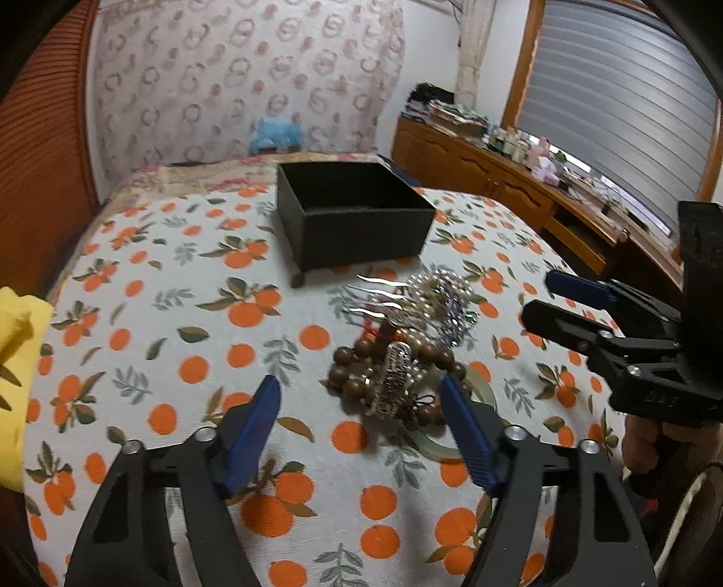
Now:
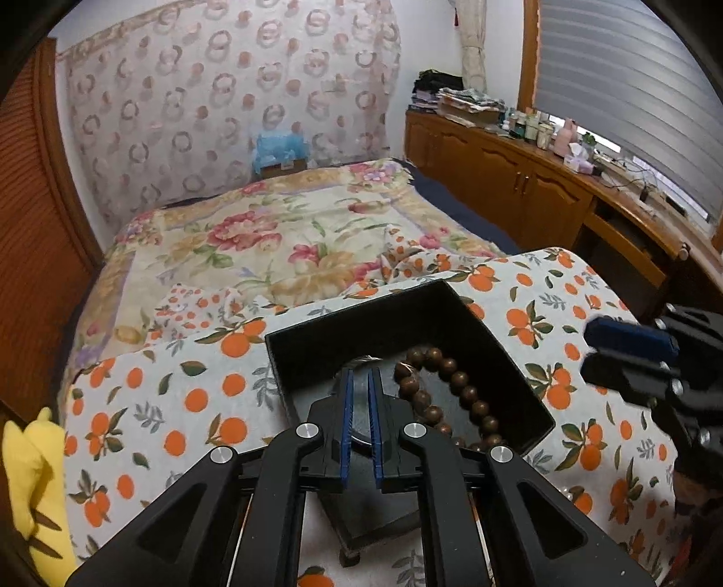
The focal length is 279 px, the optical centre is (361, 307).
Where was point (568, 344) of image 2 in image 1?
[476, 233]
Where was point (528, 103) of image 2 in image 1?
[510, 122]
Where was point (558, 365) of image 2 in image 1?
[464, 237]
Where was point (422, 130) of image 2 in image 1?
[410, 136]
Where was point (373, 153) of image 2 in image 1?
[361, 150]
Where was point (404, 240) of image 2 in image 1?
hidden
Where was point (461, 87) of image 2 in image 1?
[451, 101]
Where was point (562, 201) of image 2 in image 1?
[525, 206]
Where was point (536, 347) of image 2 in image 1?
[447, 225]
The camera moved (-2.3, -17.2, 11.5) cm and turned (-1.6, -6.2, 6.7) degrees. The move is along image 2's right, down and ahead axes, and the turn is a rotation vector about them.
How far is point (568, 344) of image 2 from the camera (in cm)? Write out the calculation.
In image 1: (476, 233)
Lens distortion: too large to triangulate
Depth by eye ≈ 22.2 cm
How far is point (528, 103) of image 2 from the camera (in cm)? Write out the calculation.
In image 1: (510, 122)
Lens distortion: too large to triangulate
Depth by eye ≈ 120.5 cm
